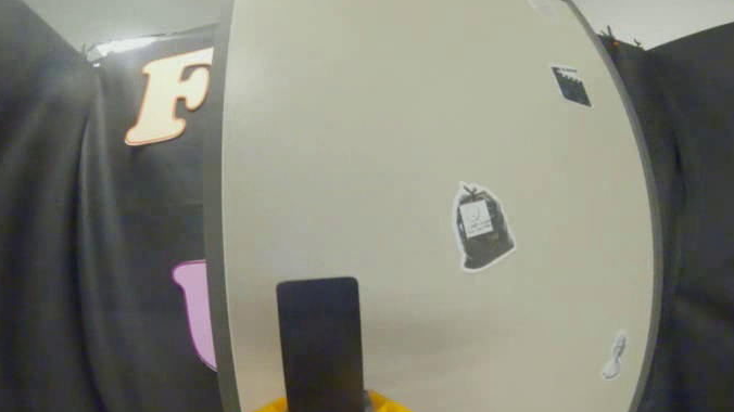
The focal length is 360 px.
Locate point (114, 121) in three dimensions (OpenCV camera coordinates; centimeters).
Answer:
(-65.7, -29.0, 75.7)

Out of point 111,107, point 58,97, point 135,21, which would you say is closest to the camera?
point 58,97

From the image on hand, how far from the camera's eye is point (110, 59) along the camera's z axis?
0.805 metres

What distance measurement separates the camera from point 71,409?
18.08 inches

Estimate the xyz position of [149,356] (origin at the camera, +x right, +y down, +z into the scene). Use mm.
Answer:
(-491, 375, 624)

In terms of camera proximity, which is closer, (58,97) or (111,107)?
(58,97)

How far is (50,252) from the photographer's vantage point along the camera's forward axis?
568 millimetres

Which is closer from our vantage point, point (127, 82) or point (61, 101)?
point (61, 101)

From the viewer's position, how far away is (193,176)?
2.460 ft

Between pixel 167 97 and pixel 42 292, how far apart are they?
63.0 centimetres

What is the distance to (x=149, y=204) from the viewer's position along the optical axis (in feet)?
2.359

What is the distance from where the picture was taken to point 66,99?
2.143 feet

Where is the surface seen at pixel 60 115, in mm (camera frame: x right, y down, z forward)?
(-765, -314, 633)

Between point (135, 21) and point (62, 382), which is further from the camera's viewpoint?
point (135, 21)

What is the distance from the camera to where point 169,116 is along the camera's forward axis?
0.771m

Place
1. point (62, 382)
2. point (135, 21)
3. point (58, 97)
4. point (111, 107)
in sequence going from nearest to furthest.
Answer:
point (62, 382) → point (58, 97) → point (111, 107) → point (135, 21)

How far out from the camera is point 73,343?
0.558 metres

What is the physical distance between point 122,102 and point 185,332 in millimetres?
724

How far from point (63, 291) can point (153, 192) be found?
1.173 ft

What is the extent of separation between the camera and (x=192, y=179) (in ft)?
2.452

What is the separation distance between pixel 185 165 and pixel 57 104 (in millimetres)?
439

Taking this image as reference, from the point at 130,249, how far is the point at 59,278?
0.207 meters

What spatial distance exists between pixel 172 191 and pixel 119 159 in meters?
0.196
